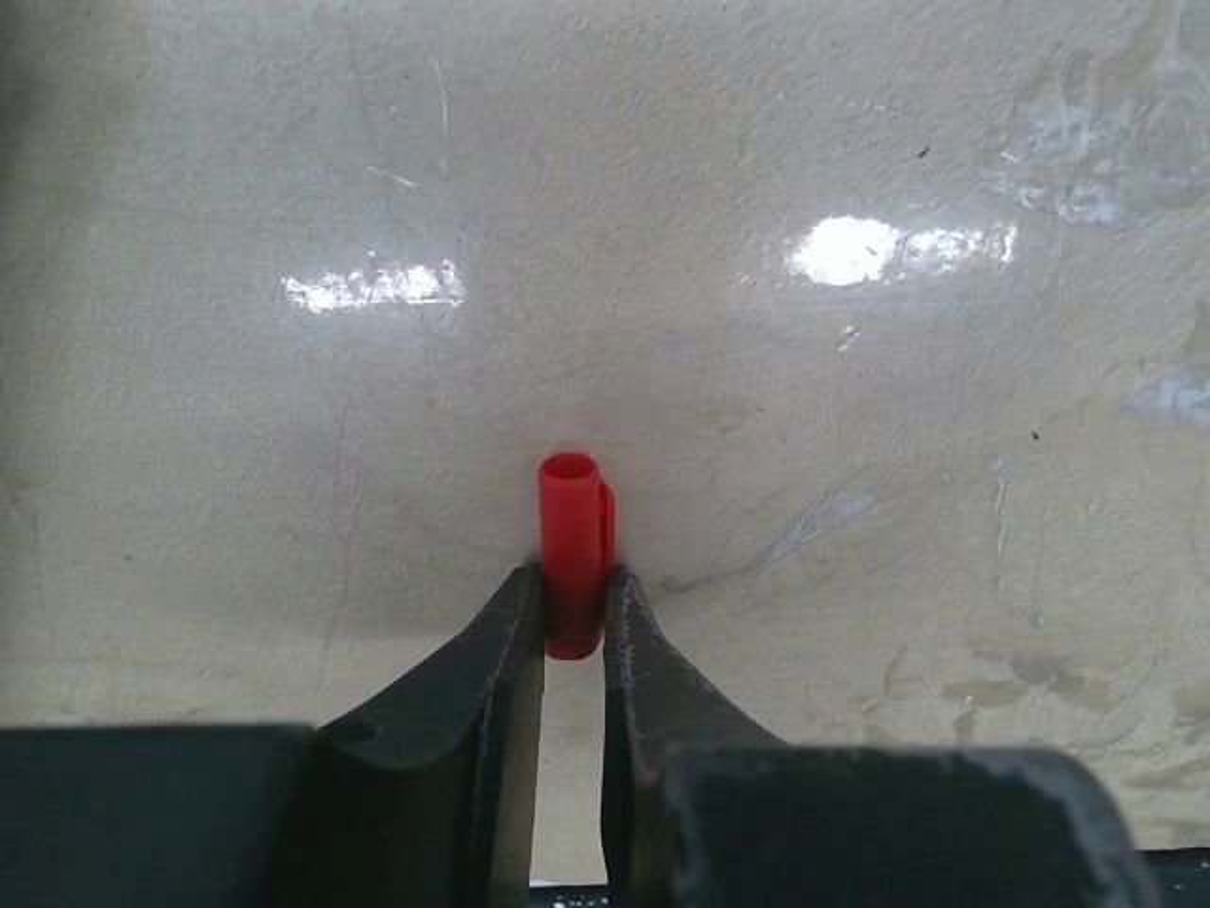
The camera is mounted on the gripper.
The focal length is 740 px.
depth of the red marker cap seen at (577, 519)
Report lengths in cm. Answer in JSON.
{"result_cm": 13.3}
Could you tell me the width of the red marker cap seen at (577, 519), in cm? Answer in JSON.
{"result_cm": 1.4}
